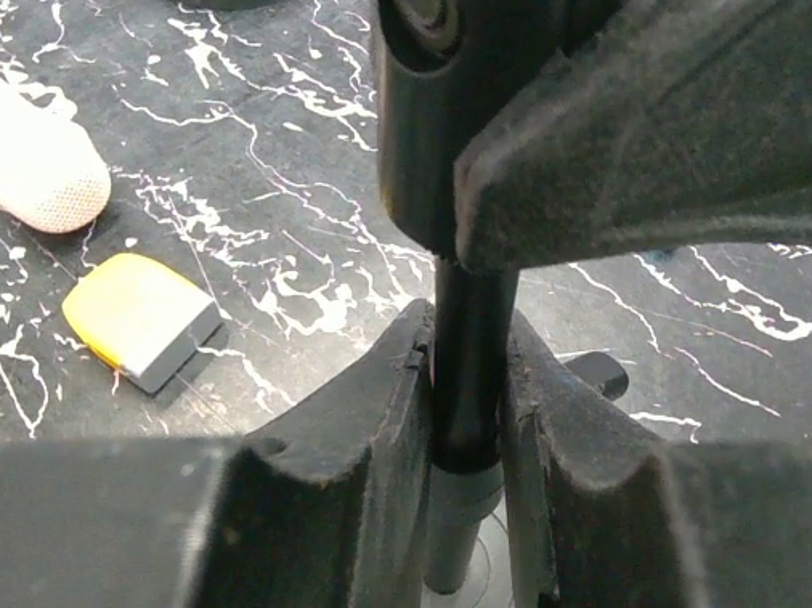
Would you say the cream microphone located at [42, 180] is left or right of the gripper? left
Along the approach vector, what's the offset from the TCP to the cream microphone located at [42, 180]? approx. 0.124 m
